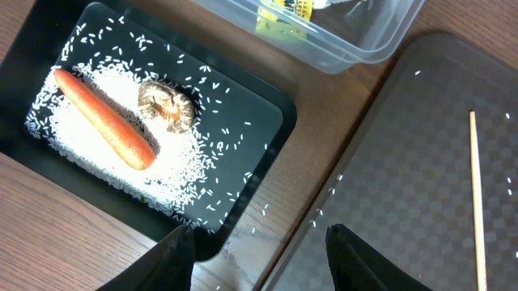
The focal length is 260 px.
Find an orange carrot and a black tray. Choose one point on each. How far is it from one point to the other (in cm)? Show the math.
Orange carrot: pixel (126, 141), depth ≈ 26.0 cm
Black tray: pixel (44, 35), depth ≈ 26.7 cm
Offset across the image ≈ 14.1 cm
Depth offset = 26.7 - 26.0 = 0.7 cm
Straight-line distance = √(offset across the image² + depth offset²) = √(14.1² + 0.7²) = 14.1 cm
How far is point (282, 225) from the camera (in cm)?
29.5
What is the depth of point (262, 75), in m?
0.288
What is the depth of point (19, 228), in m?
0.301
